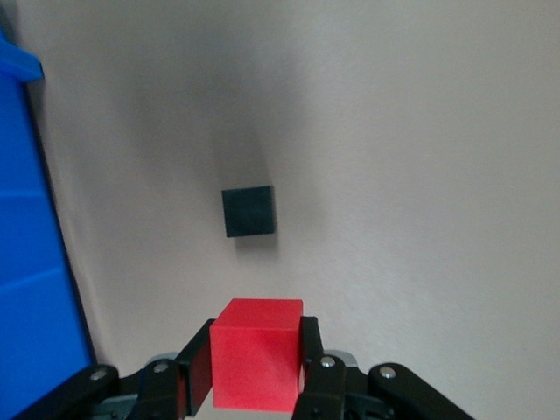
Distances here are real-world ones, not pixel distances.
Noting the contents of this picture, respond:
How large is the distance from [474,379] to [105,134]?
1.175ft

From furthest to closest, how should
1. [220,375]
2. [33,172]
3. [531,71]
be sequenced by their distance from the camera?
[33,172] > [531,71] > [220,375]

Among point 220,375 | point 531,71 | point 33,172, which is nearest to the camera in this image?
point 220,375

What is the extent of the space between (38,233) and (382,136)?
280 millimetres

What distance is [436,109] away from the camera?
0.256 m

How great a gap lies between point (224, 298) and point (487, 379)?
0.220m

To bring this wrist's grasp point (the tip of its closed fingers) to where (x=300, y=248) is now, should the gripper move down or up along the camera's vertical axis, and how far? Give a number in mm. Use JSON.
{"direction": "up", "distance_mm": 31}

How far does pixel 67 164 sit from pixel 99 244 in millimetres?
71

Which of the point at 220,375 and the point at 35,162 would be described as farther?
the point at 35,162

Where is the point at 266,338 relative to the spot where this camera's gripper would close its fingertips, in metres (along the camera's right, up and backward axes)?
(0.005, 0.010, 0.032)

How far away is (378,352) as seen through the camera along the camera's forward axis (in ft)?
0.890

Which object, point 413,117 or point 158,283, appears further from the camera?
point 158,283

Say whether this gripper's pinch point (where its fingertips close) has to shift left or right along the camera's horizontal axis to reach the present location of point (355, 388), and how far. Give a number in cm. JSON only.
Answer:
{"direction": "right", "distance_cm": 3.5}

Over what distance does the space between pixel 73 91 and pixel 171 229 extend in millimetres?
140

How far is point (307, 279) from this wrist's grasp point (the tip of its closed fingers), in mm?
112

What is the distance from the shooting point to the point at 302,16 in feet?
0.849

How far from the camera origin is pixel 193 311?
281 mm

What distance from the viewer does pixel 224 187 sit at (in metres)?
0.272

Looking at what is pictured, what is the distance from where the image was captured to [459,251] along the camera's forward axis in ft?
0.858

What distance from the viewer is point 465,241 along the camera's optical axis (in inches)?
10.26

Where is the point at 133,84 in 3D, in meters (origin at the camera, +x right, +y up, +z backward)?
(-0.120, 0.103, -0.272)

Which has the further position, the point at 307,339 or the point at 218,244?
the point at 218,244

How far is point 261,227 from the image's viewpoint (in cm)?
25.7

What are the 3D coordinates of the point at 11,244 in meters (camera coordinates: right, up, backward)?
(-0.192, -0.024, -0.238)

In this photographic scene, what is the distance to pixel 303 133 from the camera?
0.867ft

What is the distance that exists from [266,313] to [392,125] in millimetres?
181

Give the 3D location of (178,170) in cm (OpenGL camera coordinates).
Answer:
(-8.4, 3.3, -27.4)
